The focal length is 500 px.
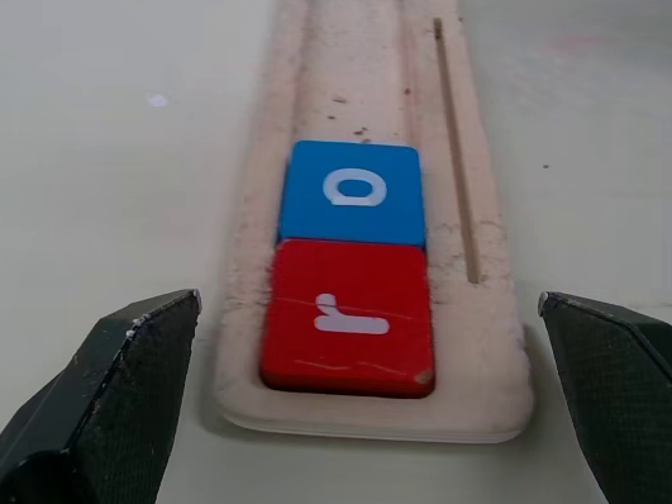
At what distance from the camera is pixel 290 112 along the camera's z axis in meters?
0.131

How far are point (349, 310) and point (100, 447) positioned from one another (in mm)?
47

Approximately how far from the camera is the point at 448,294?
98mm

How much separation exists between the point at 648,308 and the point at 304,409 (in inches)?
3.01

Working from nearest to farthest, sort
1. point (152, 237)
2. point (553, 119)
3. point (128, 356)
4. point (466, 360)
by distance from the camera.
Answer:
point (128, 356), point (466, 360), point (152, 237), point (553, 119)

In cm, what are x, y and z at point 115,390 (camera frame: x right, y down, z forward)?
(-2.9, 1.8, 6.3)

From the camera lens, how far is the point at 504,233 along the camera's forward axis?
0.109m

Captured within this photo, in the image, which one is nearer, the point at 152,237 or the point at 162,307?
the point at 162,307

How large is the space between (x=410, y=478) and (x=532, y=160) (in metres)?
0.086

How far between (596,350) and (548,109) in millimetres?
85

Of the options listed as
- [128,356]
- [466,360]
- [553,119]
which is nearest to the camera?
[128,356]

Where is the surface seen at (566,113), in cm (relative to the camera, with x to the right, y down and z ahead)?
(6.4, -3.9, 14.1)

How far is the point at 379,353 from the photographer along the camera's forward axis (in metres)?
0.087

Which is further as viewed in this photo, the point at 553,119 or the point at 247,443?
the point at 553,119

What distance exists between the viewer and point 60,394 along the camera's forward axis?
0.060 metres

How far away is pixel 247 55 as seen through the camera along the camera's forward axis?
0.500 feet

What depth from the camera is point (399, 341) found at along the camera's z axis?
0.291 ft

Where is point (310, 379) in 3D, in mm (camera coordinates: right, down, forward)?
(-5, 22, 84)

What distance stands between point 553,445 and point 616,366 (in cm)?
2.3

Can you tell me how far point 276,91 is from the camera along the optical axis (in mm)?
136

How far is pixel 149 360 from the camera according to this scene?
0.074 meters

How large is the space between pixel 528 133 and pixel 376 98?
42mm

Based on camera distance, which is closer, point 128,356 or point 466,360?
point 128,356
